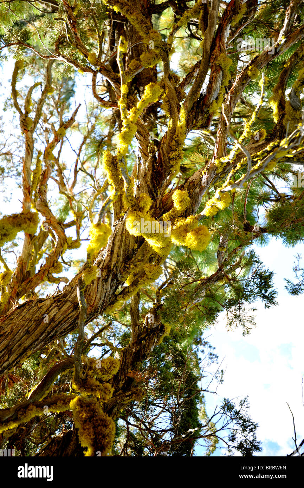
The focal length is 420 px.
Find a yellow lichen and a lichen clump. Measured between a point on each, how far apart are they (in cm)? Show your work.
Yellow lichen: pixel (36, 175), depth ≈ 211.7 cm
Lichen clump: pixel (92, 426), depth ≈ 143.3 cm
Difference across the image ≈ 104.0 cm
Depth difference = 211.7 − 143.3 = 68.4 cm
Total distance = √(difference across the image² + depth difference²) = √(104.0² + 68.4²) = 124.5 cm
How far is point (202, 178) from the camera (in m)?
1.685
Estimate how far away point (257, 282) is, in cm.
187.5
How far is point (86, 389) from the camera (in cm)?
150.9
